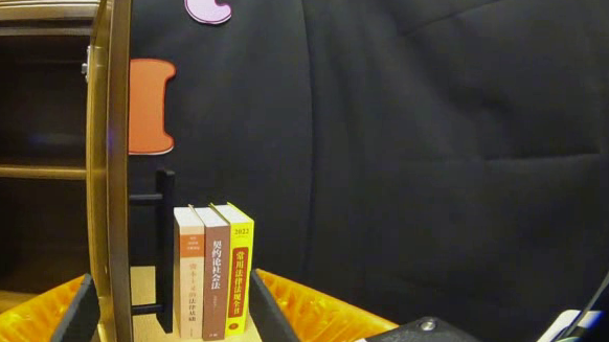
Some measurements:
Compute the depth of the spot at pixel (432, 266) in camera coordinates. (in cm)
83.9 centimeters
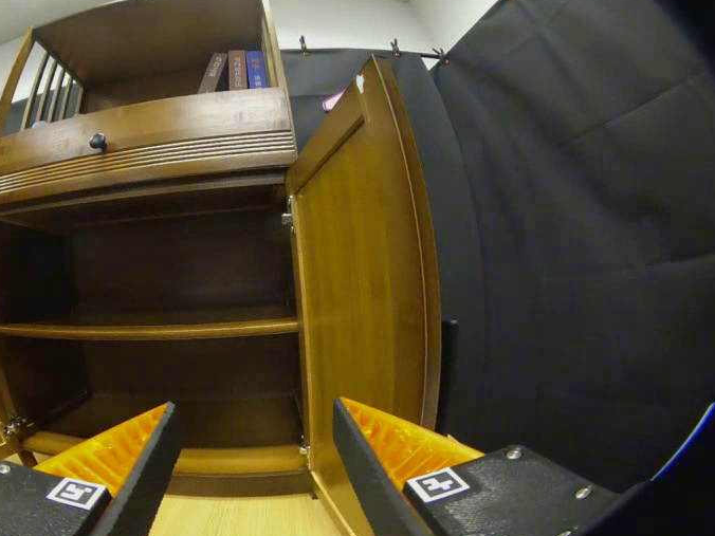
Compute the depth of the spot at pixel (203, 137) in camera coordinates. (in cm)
41.5 centimeters
